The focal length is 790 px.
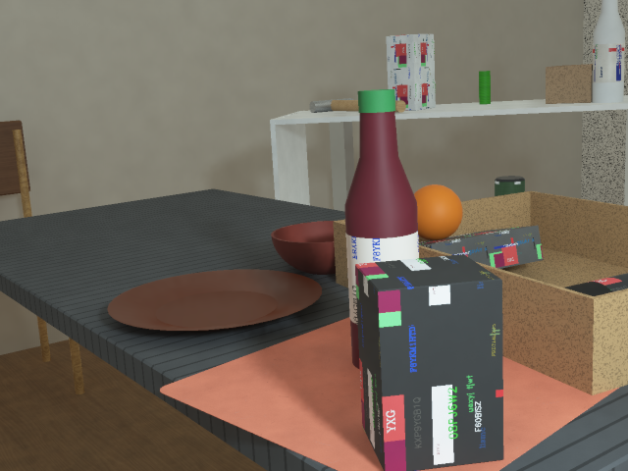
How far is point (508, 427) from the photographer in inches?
21.75

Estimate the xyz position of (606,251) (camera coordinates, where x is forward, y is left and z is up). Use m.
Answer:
(0.953, -0.350, -0.019)

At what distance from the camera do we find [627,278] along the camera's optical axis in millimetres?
674

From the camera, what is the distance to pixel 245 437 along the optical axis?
585 mm

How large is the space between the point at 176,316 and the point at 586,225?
0.508 meters

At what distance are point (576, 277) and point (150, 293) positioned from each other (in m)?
0.484

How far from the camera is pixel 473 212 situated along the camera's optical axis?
1.018 m

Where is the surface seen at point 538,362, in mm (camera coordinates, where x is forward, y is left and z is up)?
(645, -181, -103)

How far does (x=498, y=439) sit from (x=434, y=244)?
364mm

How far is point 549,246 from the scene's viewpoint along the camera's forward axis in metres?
1.038

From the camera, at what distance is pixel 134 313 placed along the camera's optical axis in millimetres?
831

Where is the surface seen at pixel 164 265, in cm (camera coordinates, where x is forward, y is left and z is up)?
(108.5, 20.5, -4.1)

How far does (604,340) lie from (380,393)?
0.204m

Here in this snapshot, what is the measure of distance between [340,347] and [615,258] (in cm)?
40.2

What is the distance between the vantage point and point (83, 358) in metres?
2.821

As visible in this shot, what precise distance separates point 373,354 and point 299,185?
1.421 meters

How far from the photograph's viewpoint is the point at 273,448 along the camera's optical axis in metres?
0.555

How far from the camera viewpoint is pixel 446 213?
87.9 centimetres
